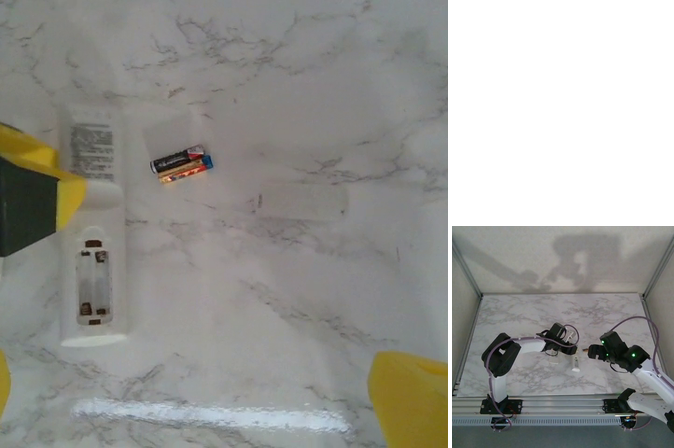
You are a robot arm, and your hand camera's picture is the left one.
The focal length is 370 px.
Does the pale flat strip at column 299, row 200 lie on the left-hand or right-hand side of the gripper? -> right
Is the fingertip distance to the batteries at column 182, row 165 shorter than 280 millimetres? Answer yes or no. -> yes
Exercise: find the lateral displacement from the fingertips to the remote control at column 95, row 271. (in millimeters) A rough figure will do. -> 70 left
